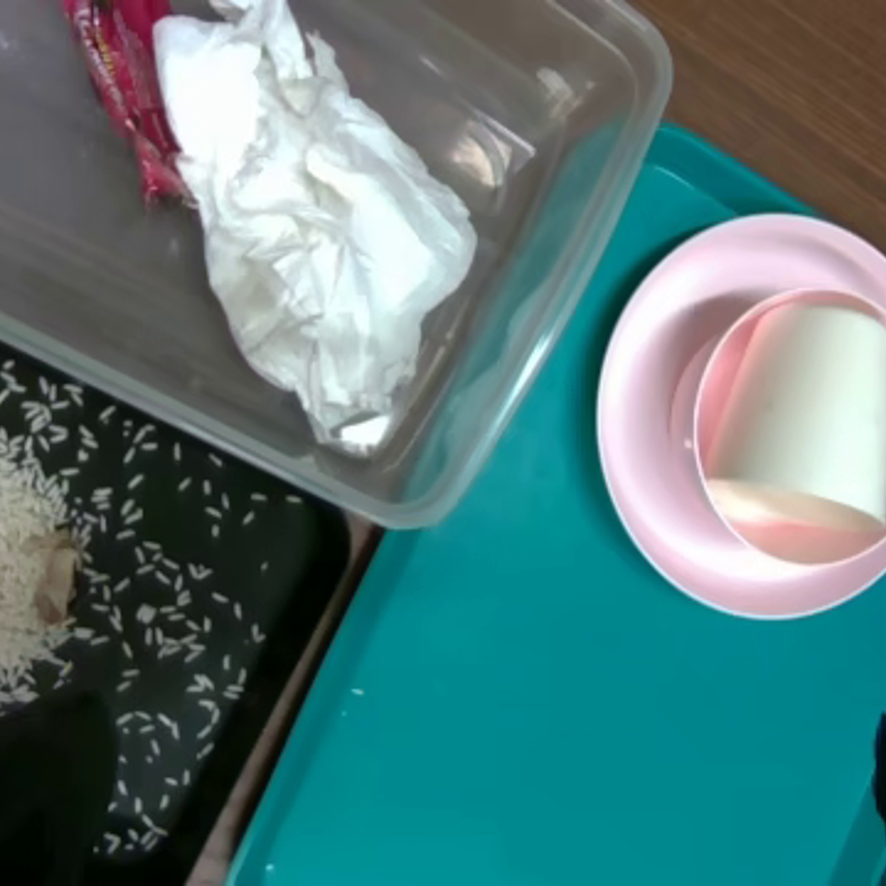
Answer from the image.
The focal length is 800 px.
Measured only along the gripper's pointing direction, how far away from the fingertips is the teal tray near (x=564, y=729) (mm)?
204 mm

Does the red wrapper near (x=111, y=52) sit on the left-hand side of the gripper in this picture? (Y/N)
Y

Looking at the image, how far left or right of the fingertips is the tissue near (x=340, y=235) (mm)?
60 mm to the left

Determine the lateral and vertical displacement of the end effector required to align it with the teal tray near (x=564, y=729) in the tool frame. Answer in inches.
1.2 in to the right / 8.2 in down

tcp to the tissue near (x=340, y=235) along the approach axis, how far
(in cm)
23.4 cm

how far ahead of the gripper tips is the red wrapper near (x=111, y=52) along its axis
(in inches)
9.1 in

